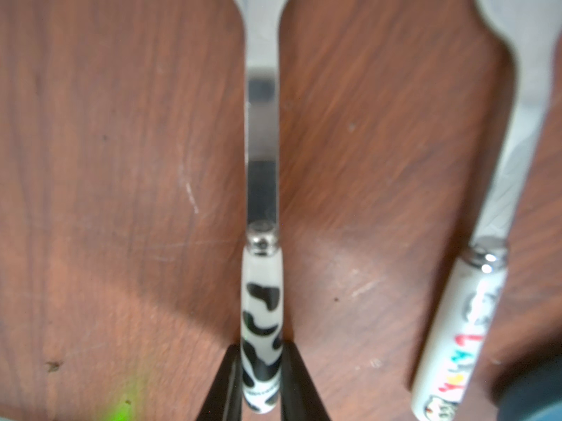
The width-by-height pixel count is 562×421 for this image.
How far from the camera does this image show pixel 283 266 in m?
0.070

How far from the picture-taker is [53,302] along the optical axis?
0.262 feet

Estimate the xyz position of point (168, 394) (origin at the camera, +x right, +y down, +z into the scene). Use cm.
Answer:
(-5.5, 8.3, 10.9)

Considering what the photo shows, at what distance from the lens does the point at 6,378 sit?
0.346ft

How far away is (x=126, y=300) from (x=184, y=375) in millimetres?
46

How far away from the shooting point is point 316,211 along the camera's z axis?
6.2 centimetres

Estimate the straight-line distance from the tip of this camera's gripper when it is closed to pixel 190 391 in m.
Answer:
0.047

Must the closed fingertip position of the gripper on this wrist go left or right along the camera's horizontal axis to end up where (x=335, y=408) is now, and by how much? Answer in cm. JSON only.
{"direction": "right", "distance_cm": 3.2}

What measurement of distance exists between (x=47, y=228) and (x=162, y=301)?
1.56 inches

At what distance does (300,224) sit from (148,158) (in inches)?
1.61

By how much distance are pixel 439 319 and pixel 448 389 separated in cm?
2.8

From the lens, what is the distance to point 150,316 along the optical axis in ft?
0.269

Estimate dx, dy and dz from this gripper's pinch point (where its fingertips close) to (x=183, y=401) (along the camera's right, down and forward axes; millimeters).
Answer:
(-41, 37, 18)

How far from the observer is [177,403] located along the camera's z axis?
0.372ft

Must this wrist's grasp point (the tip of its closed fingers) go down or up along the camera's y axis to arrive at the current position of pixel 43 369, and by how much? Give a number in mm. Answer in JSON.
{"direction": "down", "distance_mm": 18}

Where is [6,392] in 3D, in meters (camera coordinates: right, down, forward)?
(-0.144, 0.089, 0.112)

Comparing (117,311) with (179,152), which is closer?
(179,152)

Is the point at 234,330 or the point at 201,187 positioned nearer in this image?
the point at 201,187

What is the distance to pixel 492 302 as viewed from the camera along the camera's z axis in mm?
66

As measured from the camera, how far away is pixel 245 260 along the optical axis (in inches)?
2.44

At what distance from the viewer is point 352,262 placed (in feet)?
0.228

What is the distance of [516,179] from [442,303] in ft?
0.121

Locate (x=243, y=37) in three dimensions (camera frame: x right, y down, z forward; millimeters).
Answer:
(-7, -31, 44)

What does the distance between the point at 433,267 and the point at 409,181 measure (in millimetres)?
28

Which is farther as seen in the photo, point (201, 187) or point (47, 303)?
point (47, 303)
